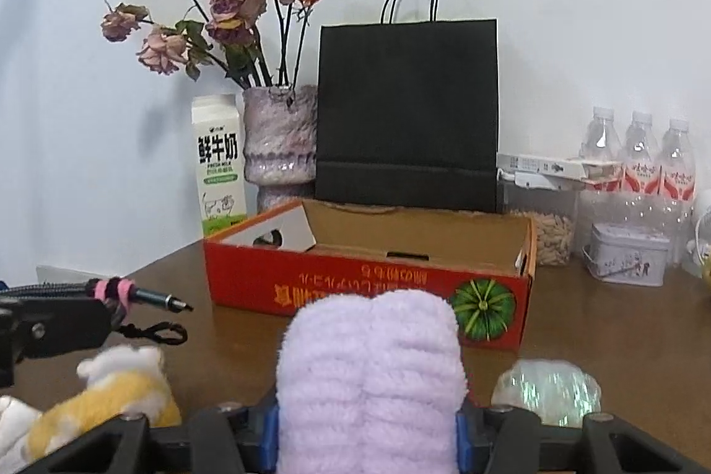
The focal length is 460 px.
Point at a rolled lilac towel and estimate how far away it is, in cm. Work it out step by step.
Position in the image: (370, 390)
Edges: (276, 396), (460, 407)
Apparent span = √((460 - 276)² + (407 - 396)²) = 184 px
True span ≈ 4.5 cm
Depth = focal length · true span / apparent span = 460 · 4.5 / 184 = 11.2 cm
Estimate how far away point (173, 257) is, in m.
0.647
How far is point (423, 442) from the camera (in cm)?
10.0
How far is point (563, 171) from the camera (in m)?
0.520
